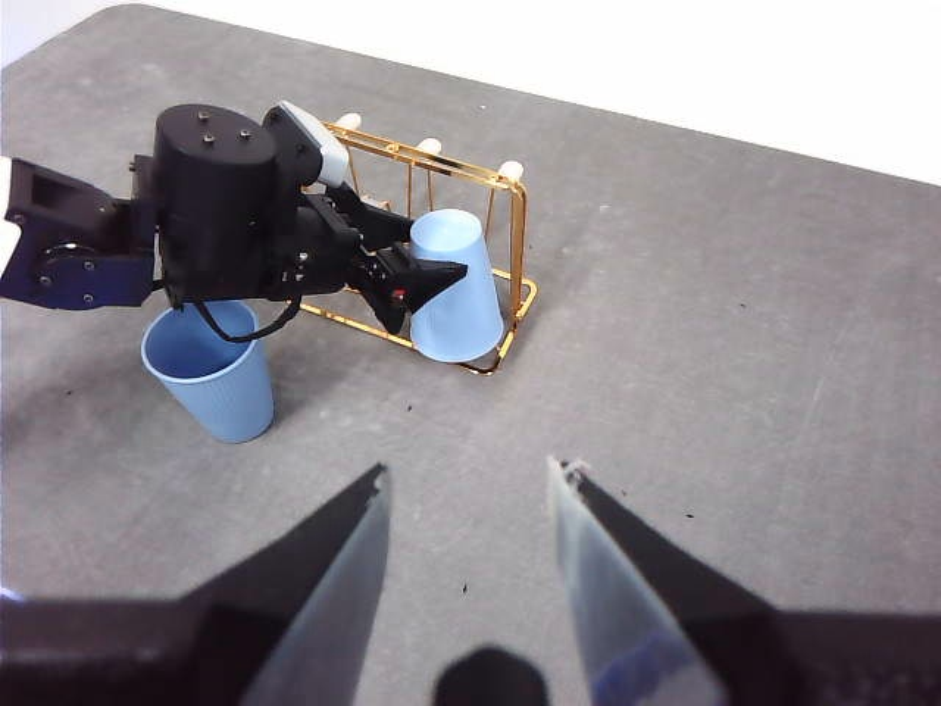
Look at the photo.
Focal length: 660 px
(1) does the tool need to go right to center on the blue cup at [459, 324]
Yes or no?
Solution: no
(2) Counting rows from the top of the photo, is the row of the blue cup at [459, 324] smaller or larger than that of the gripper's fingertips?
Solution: The row number is smaller for the blue cup at [459, 324].
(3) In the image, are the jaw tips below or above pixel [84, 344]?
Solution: In the image, the jaw tips are below pixel [84, 344].
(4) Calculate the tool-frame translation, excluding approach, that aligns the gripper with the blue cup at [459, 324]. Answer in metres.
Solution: Move the gripper 0.018 m to the left and 0.101 m down.
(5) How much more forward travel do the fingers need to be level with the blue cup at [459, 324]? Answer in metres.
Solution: Roughly 0.399 m ahead of the tips.
